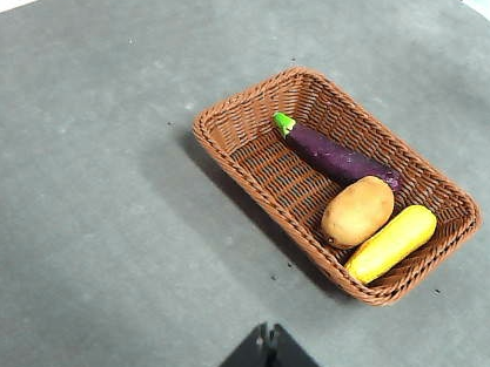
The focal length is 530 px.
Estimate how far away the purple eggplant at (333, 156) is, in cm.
61.5
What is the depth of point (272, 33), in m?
0.817
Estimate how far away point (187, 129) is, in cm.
66.7
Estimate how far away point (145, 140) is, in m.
0.647
